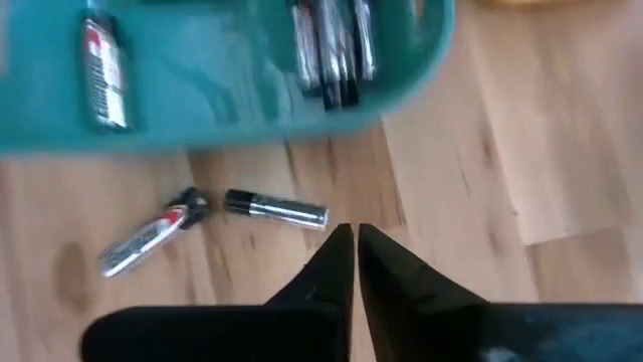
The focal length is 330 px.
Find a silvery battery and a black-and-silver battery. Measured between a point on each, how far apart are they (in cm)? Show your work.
Silvery battery: at (103, 74), depth ≈ 14.3 cm
Black-and-silver battery: at (244, 202), depth ≈ 14.0 cm
Gap across the image ≈ 8.5 cm
Depth gap = 14.3 - 14.0 = 0.3 cm
Straight-line distance = √(gap across the image² + depth gap²) = √(8.5² + 0.3²) = 8.5 cm
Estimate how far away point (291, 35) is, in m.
0.149
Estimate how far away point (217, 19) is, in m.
0.153
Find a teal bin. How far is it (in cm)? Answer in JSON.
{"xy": [217, 96], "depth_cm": 15.0}
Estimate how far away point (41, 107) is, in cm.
13.8
